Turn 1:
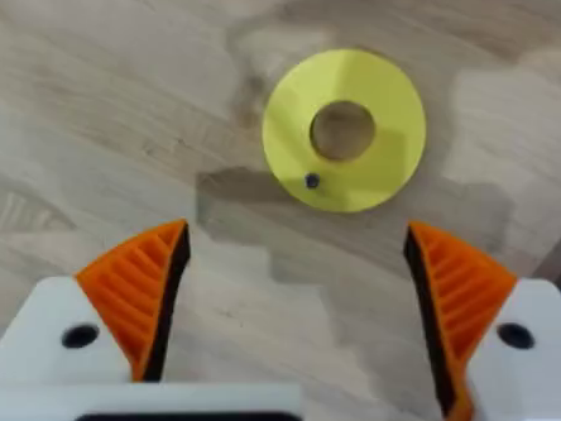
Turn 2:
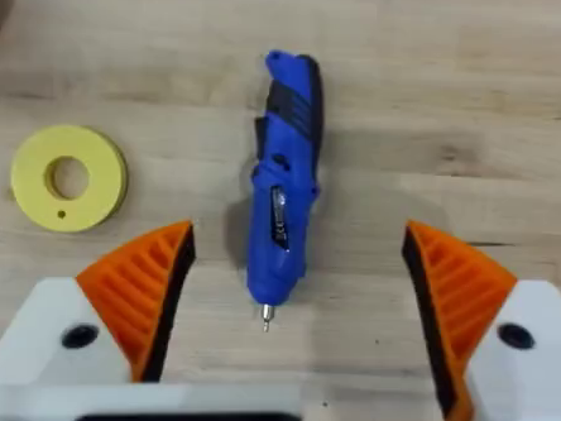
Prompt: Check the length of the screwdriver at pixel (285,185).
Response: 20.0 centimeters

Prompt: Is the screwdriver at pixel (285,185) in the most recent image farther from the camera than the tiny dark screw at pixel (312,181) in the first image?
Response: Yes

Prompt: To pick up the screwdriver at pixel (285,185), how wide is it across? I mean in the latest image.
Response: 5.3 centimeters

